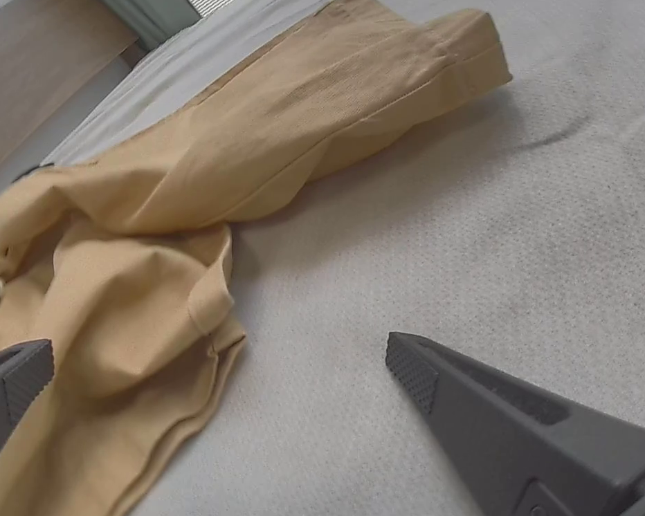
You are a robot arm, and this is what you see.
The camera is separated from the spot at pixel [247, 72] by 0.278 meters.
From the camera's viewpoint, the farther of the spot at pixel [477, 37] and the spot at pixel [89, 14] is the spot at pixel [89, 14].
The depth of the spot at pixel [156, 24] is 1.008 meters.
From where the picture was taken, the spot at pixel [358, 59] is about 0.124 meters away.
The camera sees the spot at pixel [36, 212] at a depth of 0.184 meters.
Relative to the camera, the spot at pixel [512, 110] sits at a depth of 0.122 meters.
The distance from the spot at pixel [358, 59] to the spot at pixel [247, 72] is 0.193 meters.
